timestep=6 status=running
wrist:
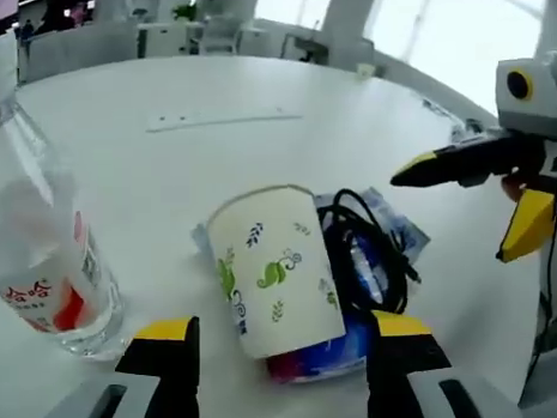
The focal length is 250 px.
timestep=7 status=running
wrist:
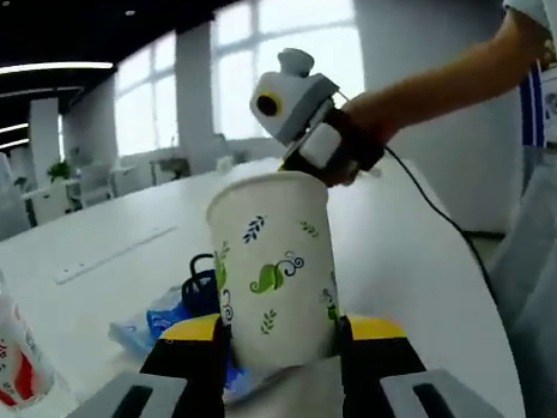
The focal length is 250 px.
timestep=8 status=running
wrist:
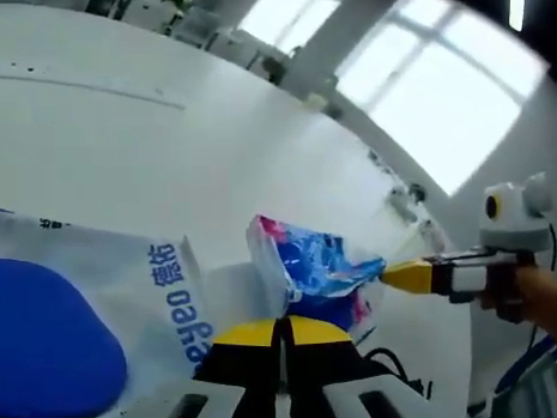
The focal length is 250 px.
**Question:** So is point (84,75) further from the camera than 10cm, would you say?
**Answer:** Yes

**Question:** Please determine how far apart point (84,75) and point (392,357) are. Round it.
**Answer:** About 45cm

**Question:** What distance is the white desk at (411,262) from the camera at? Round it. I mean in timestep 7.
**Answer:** About 31cm

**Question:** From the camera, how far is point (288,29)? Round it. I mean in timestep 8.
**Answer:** About 273cm

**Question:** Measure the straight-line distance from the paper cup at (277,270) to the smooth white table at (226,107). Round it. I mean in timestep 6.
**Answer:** About 40cm

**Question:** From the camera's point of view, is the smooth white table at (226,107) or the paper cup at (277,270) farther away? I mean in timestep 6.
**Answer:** The smooth white table

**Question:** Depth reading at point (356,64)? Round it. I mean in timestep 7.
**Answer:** About 203cm

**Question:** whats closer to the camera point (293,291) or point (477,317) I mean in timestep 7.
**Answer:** Point (293,291)

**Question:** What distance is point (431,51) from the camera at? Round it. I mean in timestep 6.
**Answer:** About 172cm

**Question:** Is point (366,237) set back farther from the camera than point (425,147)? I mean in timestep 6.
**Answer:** No

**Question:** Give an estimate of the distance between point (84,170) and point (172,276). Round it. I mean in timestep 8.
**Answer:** About 11cm

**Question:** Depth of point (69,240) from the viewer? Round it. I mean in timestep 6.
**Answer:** About 7cm

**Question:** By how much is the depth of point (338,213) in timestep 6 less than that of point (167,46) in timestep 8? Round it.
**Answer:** 34cm

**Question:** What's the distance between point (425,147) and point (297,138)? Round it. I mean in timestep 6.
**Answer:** About 38cm

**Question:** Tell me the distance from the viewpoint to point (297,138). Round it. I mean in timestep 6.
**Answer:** About 40cm

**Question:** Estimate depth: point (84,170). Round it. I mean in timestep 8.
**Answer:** About 14cm

